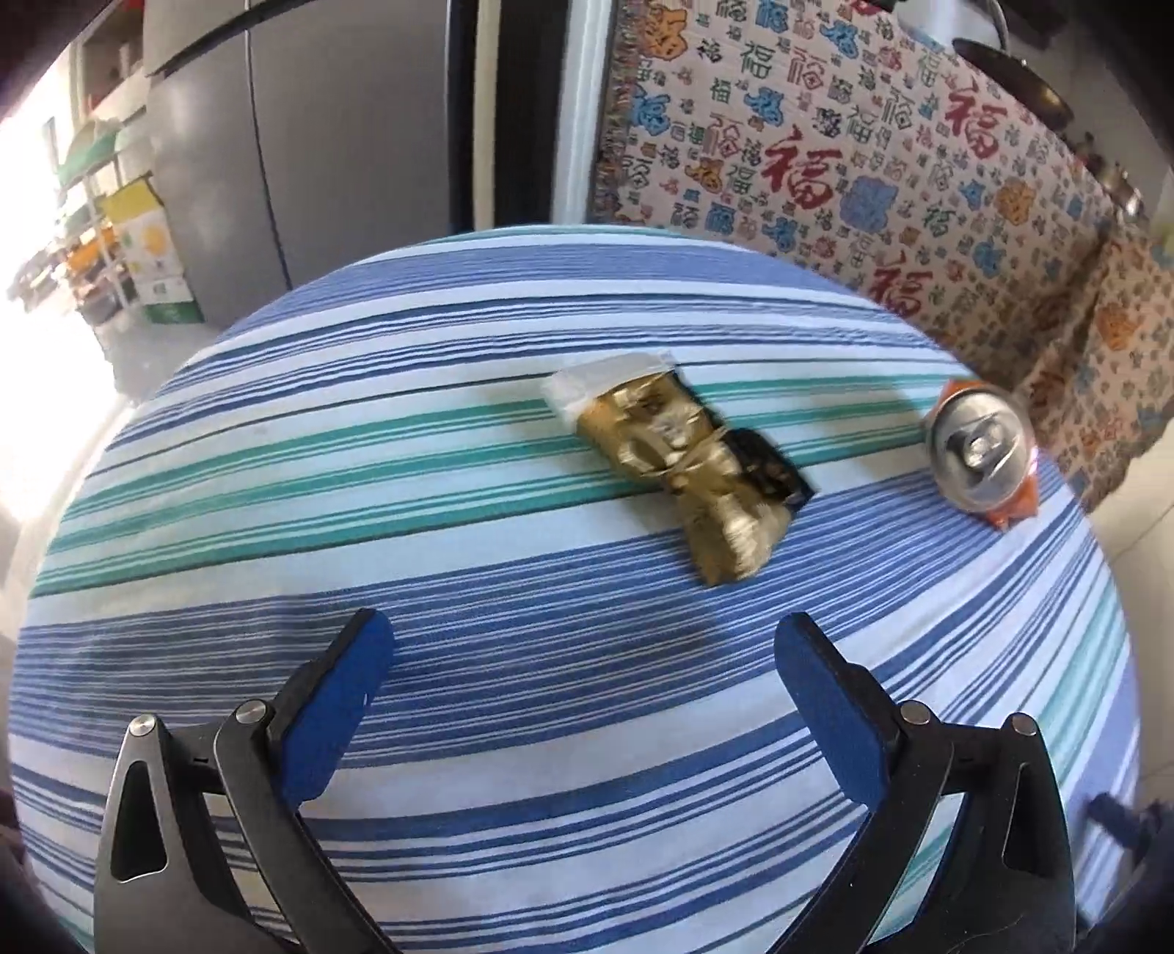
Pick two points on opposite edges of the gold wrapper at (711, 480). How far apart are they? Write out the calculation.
True size: about 7.8 cm
Edge pixels: (627, 381), (771, 552)
Size in the image = sqrt((771 - 627)^2 + (552 - 381)^2) = 224 px
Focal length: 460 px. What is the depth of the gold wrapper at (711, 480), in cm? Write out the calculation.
Distance from the camera = focal length * true size / size in the image = 460 * 7.8 / 224 = 16.0 cm
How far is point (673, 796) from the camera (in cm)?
11.0
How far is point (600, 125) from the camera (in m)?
0.529
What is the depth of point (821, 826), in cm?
10.3
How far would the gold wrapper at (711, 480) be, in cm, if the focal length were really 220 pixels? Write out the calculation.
Distance from the camera = focal length * true size / size in the image = 220 * 7.8 / 224 = 7.7 cm
